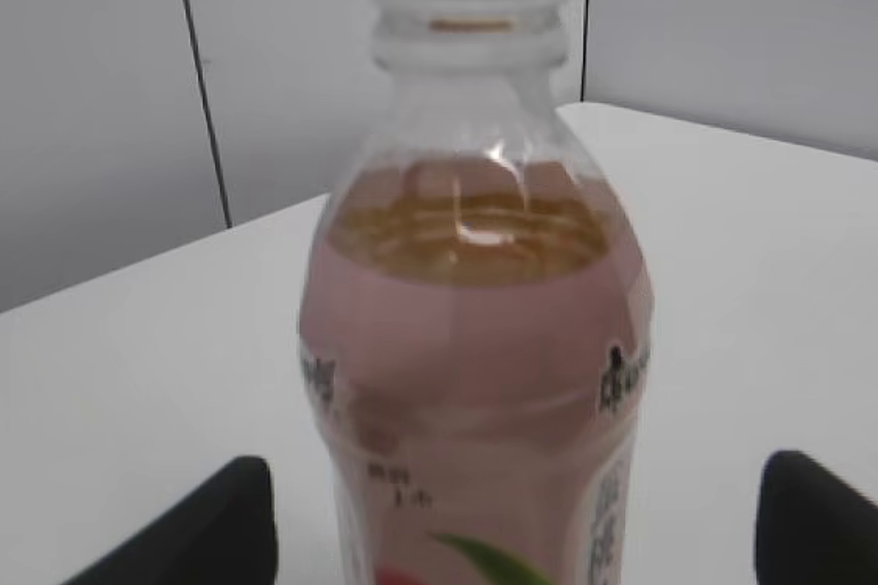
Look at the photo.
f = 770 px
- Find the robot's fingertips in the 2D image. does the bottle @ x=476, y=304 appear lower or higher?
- In the 2D image, the bottle @ x=476, y=304 appears higher than the robot's fingertips.
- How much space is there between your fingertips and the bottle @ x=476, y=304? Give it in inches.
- Straight-line range from the fingertips to the bottle @ x=476, y=304: 1.3 in.
